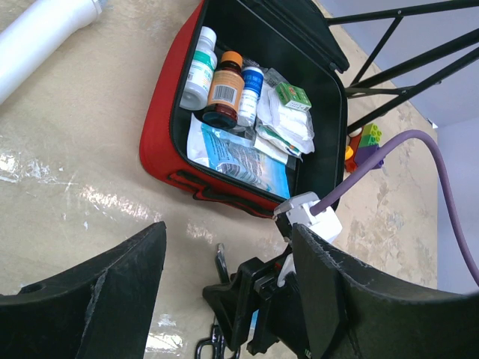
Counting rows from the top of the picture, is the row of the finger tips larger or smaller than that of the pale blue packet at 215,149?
The row number is larger for the finger tips.
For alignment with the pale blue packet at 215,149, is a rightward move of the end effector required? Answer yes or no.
No.
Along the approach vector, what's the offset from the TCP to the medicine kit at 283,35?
The along-axis distance from the fingertips to the medicine kit works out to 0.319 m.
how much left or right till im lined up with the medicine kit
The left/right gap between the gripper fingers and the medicine kit measures 0.062 m to the right.
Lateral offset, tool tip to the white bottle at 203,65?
Measured sideways from the fingers, the position of the white bottle at 203,65 is 0.037 m to the left.
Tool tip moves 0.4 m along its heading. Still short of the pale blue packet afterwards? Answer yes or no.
No.
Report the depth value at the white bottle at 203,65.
The white bottle at 203,65 is at a depth of 0.334 m.
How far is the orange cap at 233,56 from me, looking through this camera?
The distance from the camera to the orange cap at 233,56 comes out to 0.378 m.
